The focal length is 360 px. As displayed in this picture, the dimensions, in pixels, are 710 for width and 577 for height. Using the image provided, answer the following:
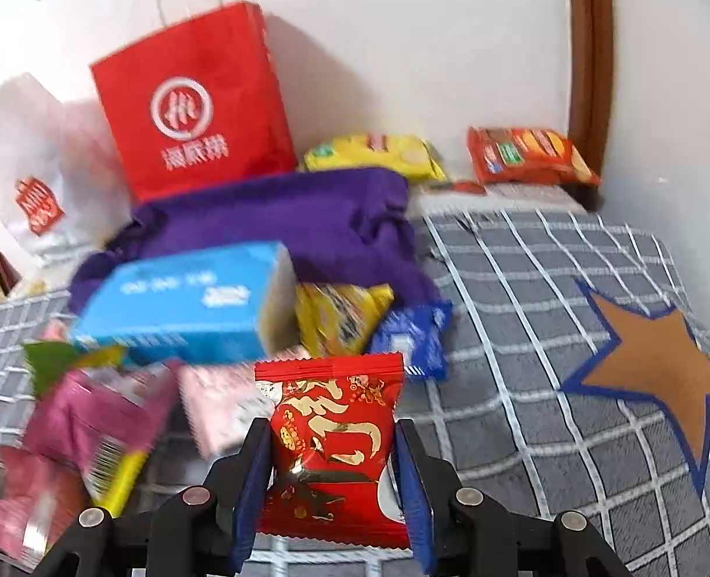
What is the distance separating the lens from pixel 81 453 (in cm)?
13.1

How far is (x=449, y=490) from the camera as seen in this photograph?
0.075 m

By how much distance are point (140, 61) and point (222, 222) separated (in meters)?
0.251

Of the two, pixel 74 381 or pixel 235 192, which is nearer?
pixel 74 381

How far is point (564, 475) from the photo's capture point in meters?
0.141

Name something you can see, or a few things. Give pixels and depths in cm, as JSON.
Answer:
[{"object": "blue box", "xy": [187, 303], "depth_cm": 19.9}, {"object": "yellow bag", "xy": [338, 314], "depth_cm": 20.1}, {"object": "red snack packet", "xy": [335, 436], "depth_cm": 10.3}, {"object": "orange packet", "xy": [530, 154], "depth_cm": 43.8}, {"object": "blue packet", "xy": [413, 337], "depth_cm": 21.6}, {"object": "yellow packet", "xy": [373, 154], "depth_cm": 44.4}]

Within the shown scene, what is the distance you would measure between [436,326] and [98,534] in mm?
205

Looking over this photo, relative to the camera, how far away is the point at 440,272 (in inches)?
11.20

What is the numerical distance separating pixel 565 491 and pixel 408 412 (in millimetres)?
99

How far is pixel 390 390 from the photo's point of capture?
117 millimetres

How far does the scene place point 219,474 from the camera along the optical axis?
77 mm

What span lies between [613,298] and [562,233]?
0.336 ft

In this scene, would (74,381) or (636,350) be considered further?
(636,350)

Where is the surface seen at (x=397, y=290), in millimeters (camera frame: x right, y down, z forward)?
(31, 1, 257)

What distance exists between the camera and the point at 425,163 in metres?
0.439

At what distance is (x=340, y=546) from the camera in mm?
130

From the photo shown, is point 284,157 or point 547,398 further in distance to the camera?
point 284,157

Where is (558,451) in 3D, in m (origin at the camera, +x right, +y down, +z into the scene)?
(0.110, 0.082, 0.153)
